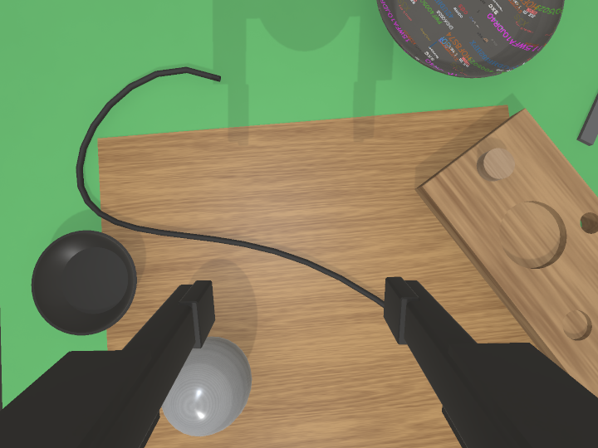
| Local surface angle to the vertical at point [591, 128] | 90° |
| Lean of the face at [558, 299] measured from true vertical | 90° |
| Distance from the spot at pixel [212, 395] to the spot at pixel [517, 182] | 251 mm |
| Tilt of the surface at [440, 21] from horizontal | 0° |
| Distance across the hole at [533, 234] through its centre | 50 mm |
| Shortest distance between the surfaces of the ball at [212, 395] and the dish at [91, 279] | 48 mm |
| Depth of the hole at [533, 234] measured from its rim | 6 mm |
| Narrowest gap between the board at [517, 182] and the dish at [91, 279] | 216 mm |
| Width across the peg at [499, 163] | 22 mm |
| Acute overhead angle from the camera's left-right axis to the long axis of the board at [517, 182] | 53° |
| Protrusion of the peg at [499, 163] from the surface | 8 mm |
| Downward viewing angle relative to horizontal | 86° |
